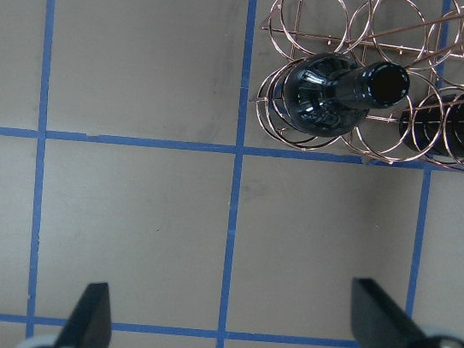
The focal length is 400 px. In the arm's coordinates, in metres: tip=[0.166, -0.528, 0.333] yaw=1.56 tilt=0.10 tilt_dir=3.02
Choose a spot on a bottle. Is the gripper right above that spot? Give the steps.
Bottle: at (330, 93)
Going straight down, the gripper lands at: (206, 186)
Gap right in the picture: about 0.092 m
Gap up in the picture: about 0.091 m
Picture right, in the arm's axes = (cos(yaw), sin(yaw)) = (cos(1.56), sin(1.56)) = (0.011, 1.000)
Picture up, in the arm's axes = (-sin(yaw), cos(yaw)) = (-1.000, 0.011)
Move = gap right * picture right + gap up * picture up = 0.092 * (0.011, 1.000) + 0.091 * (-1.000, 0.011) = (-0.090, 0.093) m
New position = tip + move = (0.166, -0.528) + (-0.090, 0.093) = (0.076, -0.435) m
Length of the move = sqrt((-0.090)^2 + 0.093^2) = 0.129 m
Lined up (within 0.02 m)? 0.129 >= 0.02, so no
